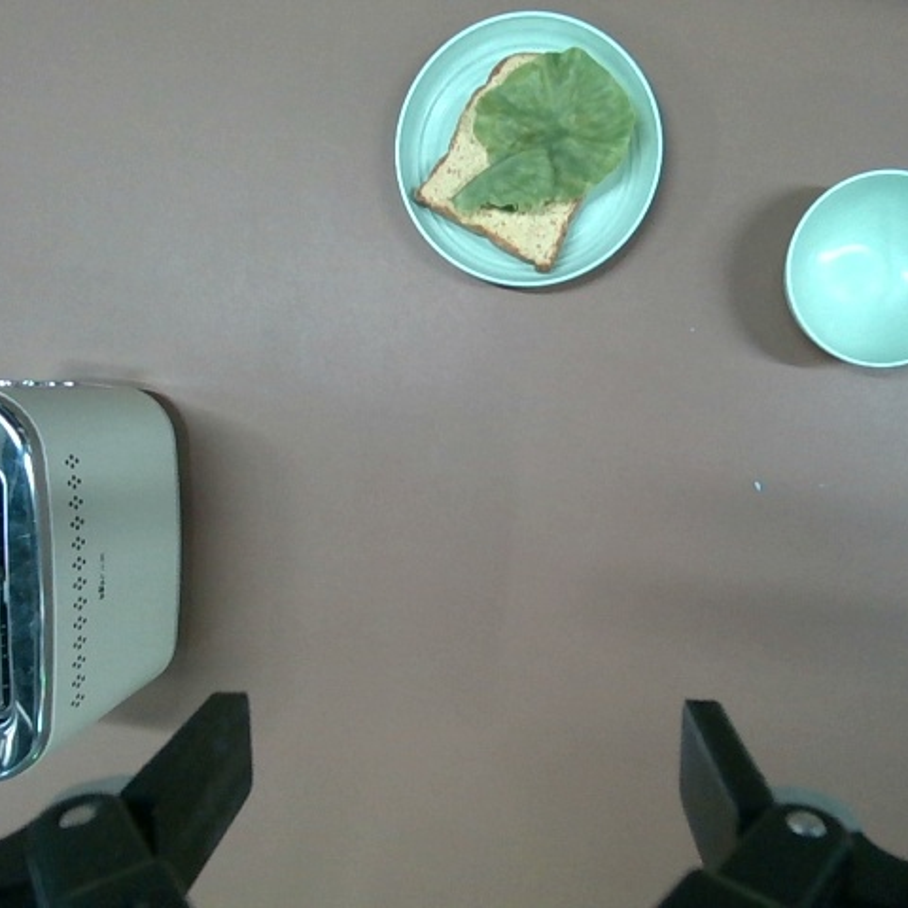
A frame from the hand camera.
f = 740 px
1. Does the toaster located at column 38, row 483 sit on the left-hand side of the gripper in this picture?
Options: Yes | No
Yes
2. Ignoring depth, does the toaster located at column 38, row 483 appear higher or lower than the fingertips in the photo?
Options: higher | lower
higher
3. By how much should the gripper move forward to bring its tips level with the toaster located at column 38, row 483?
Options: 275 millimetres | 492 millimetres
275 millimetres
